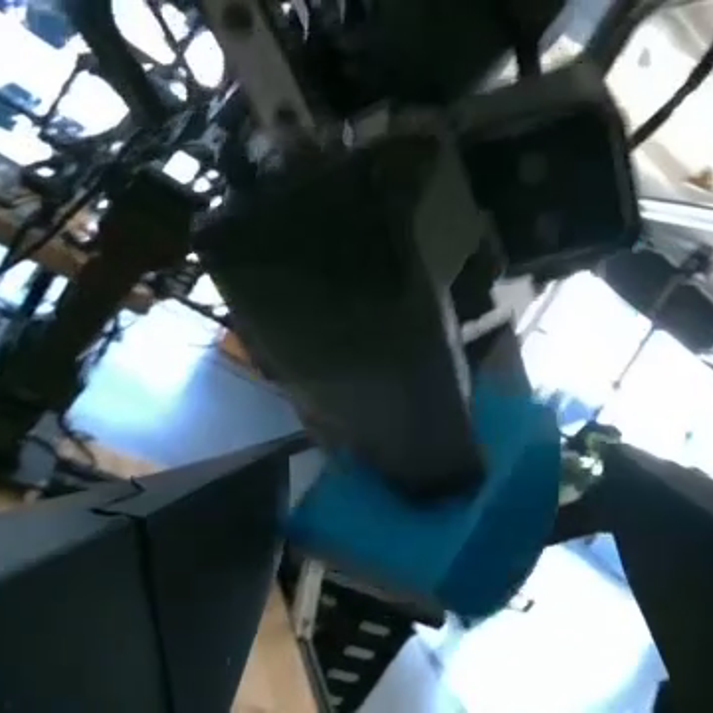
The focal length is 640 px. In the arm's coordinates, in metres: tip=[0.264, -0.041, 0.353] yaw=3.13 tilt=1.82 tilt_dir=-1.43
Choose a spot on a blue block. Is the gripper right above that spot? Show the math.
Blue block: pixel (432, 509)
Going straight down, the gripper lands: below the image
Error right in the image ≈ -0.002 m
Error up in the image ≈ -0.010 m, ignoring height (the point only appears above the landing spot because of the viewpoint)
Image right, in the arm's axes = (cos(yaw), sin(yaw)) = (cos(3.13), sin(3.13)) = (-1.000, 0.012)
Image up, in the arm's axes = (-sin(yaw), cos(yaw)) = (-0.012, -1.000)
Move = error right × image right + error up × image up = -0.002 × (-1.000, 0.012) + (-0.010) × (-0.012, -1.000) = (0.002, 0.010) m
Goal = tip + move = (0.264, -0.041) + (0.002, 0.010) = (0.266, -0.031) m
Distance to move = √(0.002² + 0.010²) = 0.010 m
Lined up (within 0.02 m)? 0.010 < 0.02, so yes
